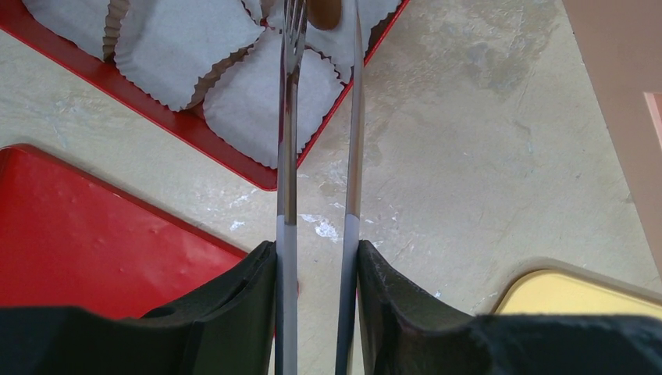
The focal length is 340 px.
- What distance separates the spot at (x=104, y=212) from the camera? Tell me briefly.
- Around 26.3 cm.
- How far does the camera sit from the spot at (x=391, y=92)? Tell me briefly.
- I'd estimate 24.8 cm.
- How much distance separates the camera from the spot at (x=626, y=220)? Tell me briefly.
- I'd estimate 29.4 cm.
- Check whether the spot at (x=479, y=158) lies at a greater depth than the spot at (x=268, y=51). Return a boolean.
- true
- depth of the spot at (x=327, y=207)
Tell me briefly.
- Somewhere near 27.6 cm.
